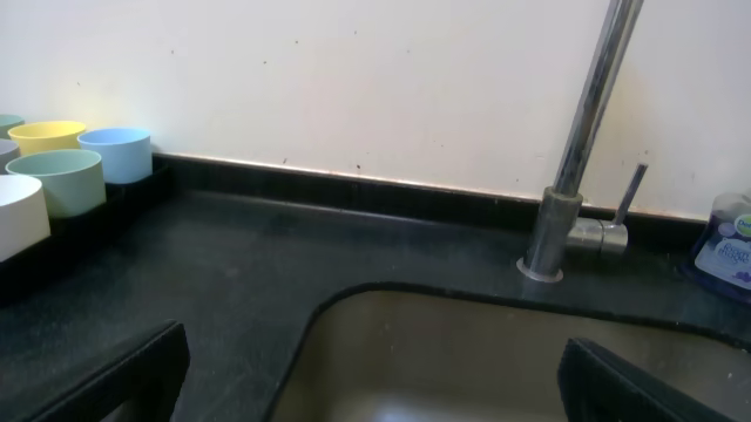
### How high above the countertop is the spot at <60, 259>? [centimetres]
2 centimetres

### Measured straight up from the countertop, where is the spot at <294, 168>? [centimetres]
5 centimetres

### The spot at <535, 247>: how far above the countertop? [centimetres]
3 centimetres

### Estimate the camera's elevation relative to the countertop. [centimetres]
24 centimetres

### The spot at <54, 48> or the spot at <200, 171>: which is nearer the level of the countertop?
the spot at <200, 171>

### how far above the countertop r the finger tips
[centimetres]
16 centimetres

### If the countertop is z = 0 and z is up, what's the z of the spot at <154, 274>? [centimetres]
0 centimetres

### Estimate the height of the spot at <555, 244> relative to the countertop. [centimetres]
4 centimetres

